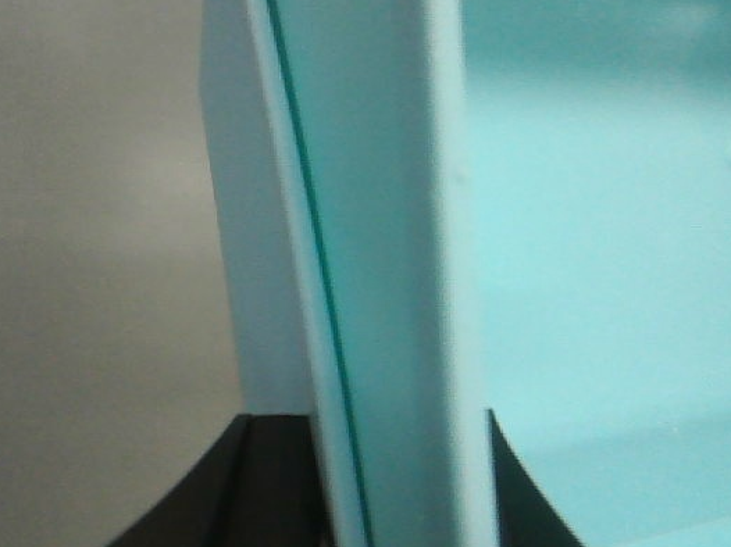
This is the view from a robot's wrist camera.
1. Compute the depth of the point at <217, 124> in camera coordinates. (Unit: centimetres) Use a full sentence.
Measured from the camera, the point at <217, 124> is 20.8 cm away.
2. I want to know how far the blue bin at <382, 233> is from the camera. (Unit: centimetres) Use a full sentence.
Relative to the camera, the blue bin at <382, 233> sits at a depth of 8.2 cm.
3. Estimate the camera's range to the point at <196, 512>. (Unit: centimetres) Use a full sentence.
The depth of the point at <196, 512> is 7.9 cm.
4. From where this photo was taken, how far away is the point at <378, 320>? (Unit: centimetres) Use a full sentence.
The point at <378, 320> lies at roughly 8.4 cm from the camera.
5. What's the z-distance of the point at <264, 206> from the camera? (Unit: centimetres) Use a full sentence.
The camera's distance to the point at <264, 206> comes out to 13.6 cm.
6. Please tell me the depth of the point at <337, 214> as seen from the camera. (Unit: centimetres) Use a full sentence.
Looking through the camera, the point at <337, 214> is about 9.6 cm away.
7. How far off is the point at <241, 139> from whoever took this picture? (Unit: centimetres) Use a full sentence.
The camera depth at the point at <241, 139> is 15.7 cm.
